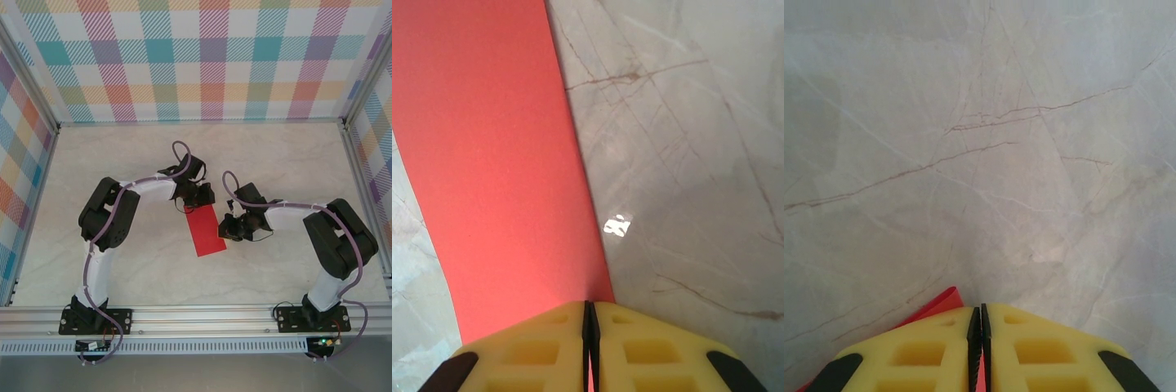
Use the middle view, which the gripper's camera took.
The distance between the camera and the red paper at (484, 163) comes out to 0.099 meters.
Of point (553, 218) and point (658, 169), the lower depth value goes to point (658, 169).
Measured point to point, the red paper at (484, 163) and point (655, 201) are 0.056 meters apart.
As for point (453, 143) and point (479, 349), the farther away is point (453, 143).
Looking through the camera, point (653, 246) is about 0.073 meters away.
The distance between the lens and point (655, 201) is 0.069 meters.
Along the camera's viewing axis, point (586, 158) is 0.076 meters out.
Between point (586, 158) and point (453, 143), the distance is 0.055 meters.
